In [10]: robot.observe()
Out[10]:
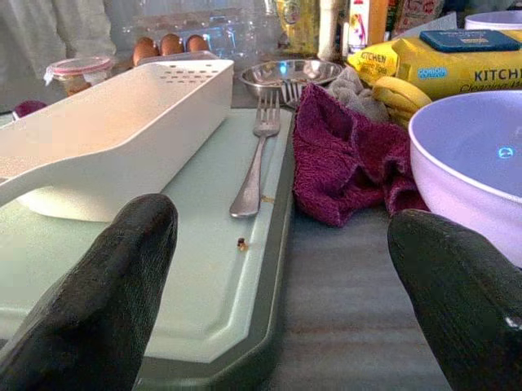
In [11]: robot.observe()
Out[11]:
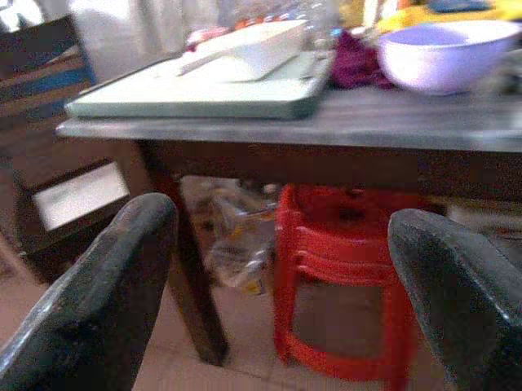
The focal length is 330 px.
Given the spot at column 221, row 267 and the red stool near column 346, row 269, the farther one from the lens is the spot at column 221, row 267.
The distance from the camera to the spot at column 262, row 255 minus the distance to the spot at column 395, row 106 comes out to 23.9 inches.
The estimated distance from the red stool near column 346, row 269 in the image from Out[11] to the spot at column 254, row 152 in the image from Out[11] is 11.4 inches.
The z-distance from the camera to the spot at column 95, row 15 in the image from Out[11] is 42.6 inches.
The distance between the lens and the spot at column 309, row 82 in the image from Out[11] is 15.4 inches.
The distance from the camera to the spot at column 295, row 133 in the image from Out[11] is 13.5 inches.
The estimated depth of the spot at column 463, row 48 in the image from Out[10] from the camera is 13.1 inches.
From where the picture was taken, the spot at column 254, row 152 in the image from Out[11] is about 16.5 inches away.
